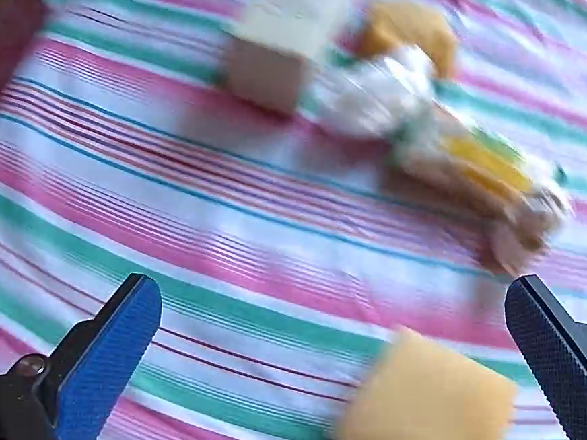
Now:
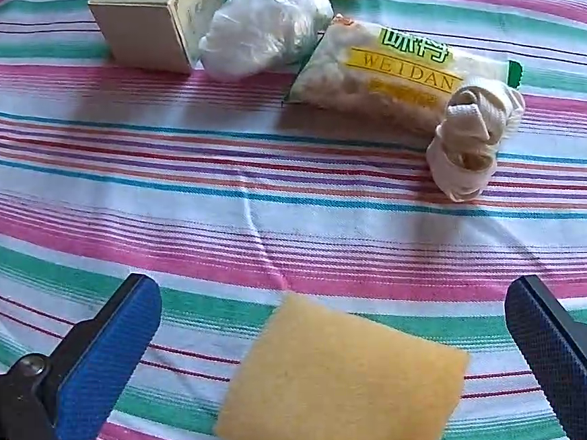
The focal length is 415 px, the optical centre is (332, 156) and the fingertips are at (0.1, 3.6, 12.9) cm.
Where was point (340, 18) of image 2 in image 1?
[437, 104]
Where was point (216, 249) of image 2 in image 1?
[317, 282]
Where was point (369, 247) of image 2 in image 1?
[442, 299]
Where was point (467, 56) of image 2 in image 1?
[531, 157]
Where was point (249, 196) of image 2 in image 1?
[348, 242]
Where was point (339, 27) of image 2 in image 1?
[436, 112]
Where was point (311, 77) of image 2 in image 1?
[413, 152]
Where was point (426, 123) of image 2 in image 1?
[494, 206]
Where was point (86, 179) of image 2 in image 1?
[191, 196]
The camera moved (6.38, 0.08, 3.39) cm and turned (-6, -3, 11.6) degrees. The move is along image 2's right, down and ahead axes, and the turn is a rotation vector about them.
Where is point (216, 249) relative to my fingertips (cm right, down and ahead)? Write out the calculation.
In image 1: (317, 282)
Lens distortion: small
Corrected for the turn = (317, 282) rotated by (6, 3, -11.6) degrees = (359, 234)
Disparity in x = 359 - 216 = 143 px
Pixels from centre = 359 - 332 = 27 px
Depth = (focal length × move right - pixels from centre × move ahead) / disparity = (415 × 6.38 - 27 × 3.39) / 143 = (2647.7 - 91.53) / 143 = 2556.17 / 143 = 17.9 cm
Right of the camera ≈ -5.3 cm
Down from the camera ≈ 4.2 cm
Offset = (right, down, depth) - fingertips = (-5.3, 4.2, 17.9) - (0.1, 3.6, 12.9) = (-5.4, 0.6, 5.0) cm
If I closed now, would that point be between the fingertips? no
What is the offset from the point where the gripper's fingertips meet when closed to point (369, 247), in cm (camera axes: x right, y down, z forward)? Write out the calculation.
In image 1: (442, 299)
Lens distortion: too large to triangulate
Depth by eye ≈ 17.1 cm
Right of the camera = (x - centre x) × depth / focal length = (369 - 332) × 17.1 / 415 = 1.5 cm
Down from the camera = (y - centre y) × depth / focal length = (247 - 156) × 17.1 / 415 = 3.7 cm
Offset = (right, down, depth) - fingertips = (1.5, 3.7, 17.1) - (0.1, 3.6, 12.9) = (1.4, 0.1, 4.2) cm
If I closed now, would that point be between the fingertips? no
